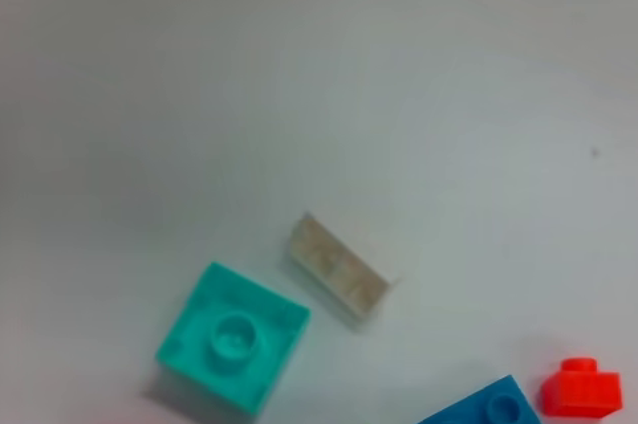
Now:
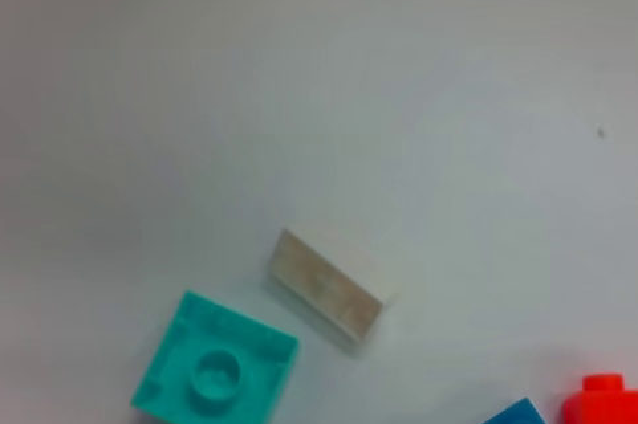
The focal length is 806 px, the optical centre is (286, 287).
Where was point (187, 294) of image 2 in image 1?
[212, 265]
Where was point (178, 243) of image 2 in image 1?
[204, 220]
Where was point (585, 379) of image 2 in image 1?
[563, 361]
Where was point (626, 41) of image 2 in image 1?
[618, 67]
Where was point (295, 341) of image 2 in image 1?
[307, 311]
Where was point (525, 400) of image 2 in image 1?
[509, 377]
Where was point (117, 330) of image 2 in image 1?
[144, 294]
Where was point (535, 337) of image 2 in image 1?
[521, 324]
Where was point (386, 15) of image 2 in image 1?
[404, 29]
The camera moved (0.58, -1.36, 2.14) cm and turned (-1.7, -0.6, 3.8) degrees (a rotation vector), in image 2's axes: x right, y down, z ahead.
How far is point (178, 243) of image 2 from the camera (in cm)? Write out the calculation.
Same point in image 1: (204, 220)
Lens distortion: small
With the camera's turn undone = (204, 220) rotated by (1.7, 0.6, -3.8) degrees = (207, 201)
Parallax in y = 201 − 243 = -42 px
Pixels from centre = 201 − 287 = -86 px
Depth = (focal length × move down − pixels from centre × move ahead) / parallax = (806 × (-1.36) − (-86) × 2.14) / (-42) = (-1096.16 − (-184.04)) / (-42) = -912.12 / (-42) = 21.7 cm
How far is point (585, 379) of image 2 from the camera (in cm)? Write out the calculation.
Same point in image 1: (563, 361)
Lens distortion: small
With the camera's turn undone = (563, 361) rotated by (1.7, 0.6, -3.8) degrees = (575, 318)
Parallax in y = 318 − 379 = -61 px
Pixels from centre = 318 − 287 = 31 px
Depth = (focal length × move down − pixels from centre × move ahead) / parallax = (806 × (-1.36) − 31 × 2.14) / (-61) = (-1096.16 − 66.34) / (-61) = -1162.5 / (-61) = 19.1 cm
